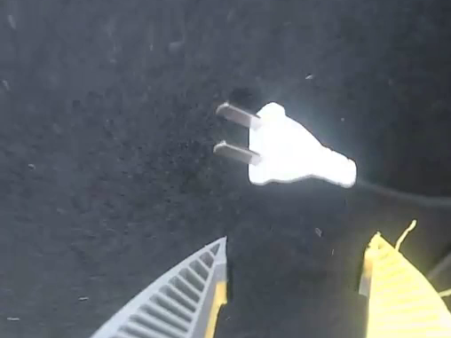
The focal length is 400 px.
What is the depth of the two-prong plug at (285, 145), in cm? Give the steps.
Real size ≈ 2.3 cm
Endpoints: (284, 181), (286, 114)
Size in the image = √((286 − 284)² + (181 − 114)²) = 67 px
Distance = focal length × real size ÷ size in the image = 400 × 2.3 ÷ 67 = 13.7 cm
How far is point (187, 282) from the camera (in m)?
0.105
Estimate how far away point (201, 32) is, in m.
0.118
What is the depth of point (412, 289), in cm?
10.1
